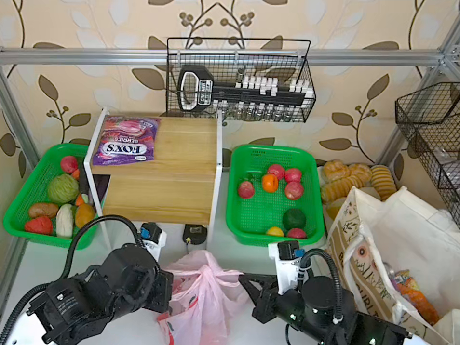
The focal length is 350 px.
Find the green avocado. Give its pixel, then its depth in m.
(291, 218), 1.028 m
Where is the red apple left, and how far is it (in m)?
(246, 190), 1.110 m
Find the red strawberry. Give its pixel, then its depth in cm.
(36, 224), 99.9 cm
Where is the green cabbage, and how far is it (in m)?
(62, 188), 1.058 m
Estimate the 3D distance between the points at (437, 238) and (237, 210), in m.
0.521
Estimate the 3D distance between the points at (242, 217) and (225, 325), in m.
0.420
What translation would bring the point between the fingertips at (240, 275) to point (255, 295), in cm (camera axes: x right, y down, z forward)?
2.4, 3.2, -3.0
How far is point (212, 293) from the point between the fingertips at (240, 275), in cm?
7.0
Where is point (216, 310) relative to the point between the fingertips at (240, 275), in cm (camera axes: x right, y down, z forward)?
-5.0, 6.5, -1.7
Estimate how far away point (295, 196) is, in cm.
110.3
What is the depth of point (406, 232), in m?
0.791
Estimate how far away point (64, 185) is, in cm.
106.0
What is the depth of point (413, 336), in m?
0.520
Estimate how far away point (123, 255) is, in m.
0.489
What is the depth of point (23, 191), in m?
1.051
